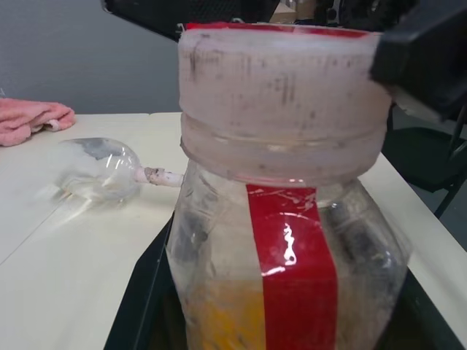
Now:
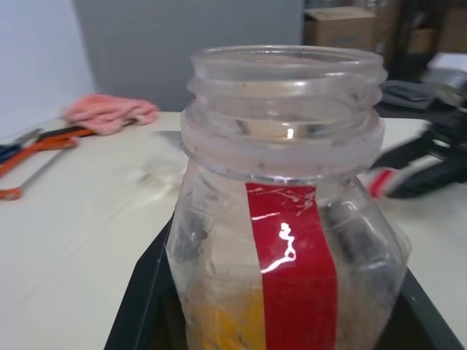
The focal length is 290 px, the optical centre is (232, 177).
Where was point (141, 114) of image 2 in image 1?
[53, 119]
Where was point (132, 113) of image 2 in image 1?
[42, 118]
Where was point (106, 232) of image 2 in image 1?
[13, 262]
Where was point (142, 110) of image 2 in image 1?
[55, 114]
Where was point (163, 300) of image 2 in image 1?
on the gripper
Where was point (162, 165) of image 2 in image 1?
[80, 177]
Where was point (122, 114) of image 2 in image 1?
[29, 120]
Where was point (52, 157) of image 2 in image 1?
out of view
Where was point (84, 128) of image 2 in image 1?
out of view
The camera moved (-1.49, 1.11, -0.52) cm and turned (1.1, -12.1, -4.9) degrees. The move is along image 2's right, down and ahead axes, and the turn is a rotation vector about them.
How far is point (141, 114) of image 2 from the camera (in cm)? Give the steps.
Match in image 1: (53, 119)
Lens distortion: small
Without the rotation = (53, 119) rotated by (-1.1, 12.1, 4.9) degrees = (134, 119)
Shift in x = 134 − 141 = -7 px, too small to triangulate
Estimated depth ≈ 62.7 cm
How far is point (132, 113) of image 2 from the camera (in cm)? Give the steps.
Match in image 1: (42, 118)
Lens distortion: small
Without the rotation = (42, 118) rotated by (-1.1, 12.1, 4.9) degrees = (125, 118)
Shift in x = 125 − 132 = -7 px, too small to triangulate
Estimated depth ≈ 61.5 cm
